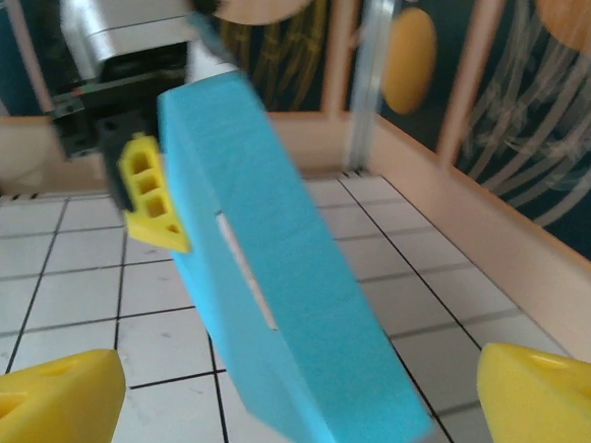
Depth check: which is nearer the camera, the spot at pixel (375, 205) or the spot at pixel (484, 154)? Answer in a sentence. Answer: The spot at pixel (484, 154) is nearer.
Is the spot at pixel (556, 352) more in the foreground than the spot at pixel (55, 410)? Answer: Nope
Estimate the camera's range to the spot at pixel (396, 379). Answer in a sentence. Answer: The camera is 4.8 inches from the spot at pixel (396, 379).
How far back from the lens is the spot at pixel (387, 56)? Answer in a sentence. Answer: It's about 30.9 inches away.
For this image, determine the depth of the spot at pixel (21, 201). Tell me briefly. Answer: Around 26.1 inches.
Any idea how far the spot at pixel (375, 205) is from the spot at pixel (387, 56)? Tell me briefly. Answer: Estimated: 11.8 inches.
